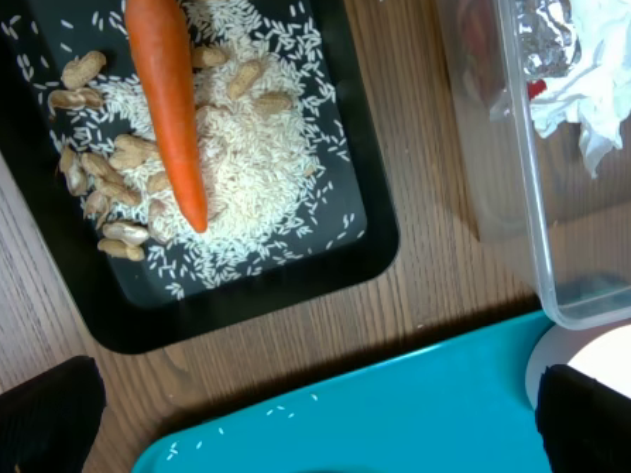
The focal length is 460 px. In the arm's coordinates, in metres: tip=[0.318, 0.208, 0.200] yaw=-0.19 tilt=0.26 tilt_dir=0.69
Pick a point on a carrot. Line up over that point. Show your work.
Carrot: pixel (155, 19)
Where the gripper would land: (268, 193)
Offset right in the picture: about -0.055 m
Offset up in the picture: about 0.095 m
Picture right, in the arm's axes = (cos(yaw), sin(yaw)) = (cos(-0.19), sin(-0.19)) = (0.982, -0.189)
Picture up, in the arm's axes = (-sin(yaw), cos(yaw)) = (0.189, 0.982)
Move = offset right * picture right + offset up * picture up = -0.055 * (0.982, -0.189) + 0.095 * (0.189, 0.982) = (-0.036, 0.104) m
New position = tip + move = (0.318, 0.208) + (-0.036, 0.104) = (0.282, 0.312) m
Distance to move = sqrt((-0.036)^2 + 0.104^2) = 0.110 m
Lined up to begin with (within 0.02 m)? 0.110 >= 0.02, so no
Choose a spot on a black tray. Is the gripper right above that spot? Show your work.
Black tray: pixel (137, 319)
Where the gripper would land: (268, 193)
Offset right in the picture: about -0.085 m
Offset up in the picture: about -0.078 m
Picture right, in the arm's axes = (cos(yaw), sin(yaw)) = (cos(-0.19), sin(-0.19)) = (0.982, -0.189)
Picture up, in the arm's axes = (-sin(yaw), cos(yaw)) = (0.189, 0.982)
Move = offset right * picture right + offset up * picture up = -0.085 * (0.982, -0.189) + (-0.078) * (0.189, 0.982) = (-0.098, -0.061) m
New position = tip + move = (0.318, 0.208) + (-0.098, -0.061) = (0.220, 0.147) m
Distance to move = sqrt((-0.098)^2 + (-0.061)^2) = 0.115 m
Lined up (within 0.02 m)? 0.115 >= 0.02, so no
